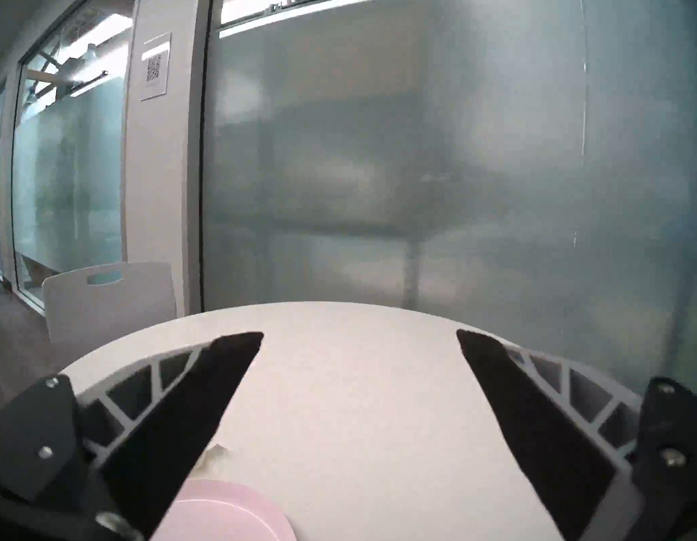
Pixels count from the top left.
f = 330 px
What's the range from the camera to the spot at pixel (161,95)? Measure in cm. ~130.7 centimetres.
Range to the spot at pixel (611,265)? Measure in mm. ~744 millimetres.
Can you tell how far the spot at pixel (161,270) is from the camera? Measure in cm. ~120.9 centimetres.
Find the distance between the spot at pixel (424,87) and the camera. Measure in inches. ~35.1 inches.
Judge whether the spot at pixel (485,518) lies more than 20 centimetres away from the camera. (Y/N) Y.
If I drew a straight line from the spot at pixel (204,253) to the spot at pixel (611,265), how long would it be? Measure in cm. ~146.3 centimetres.
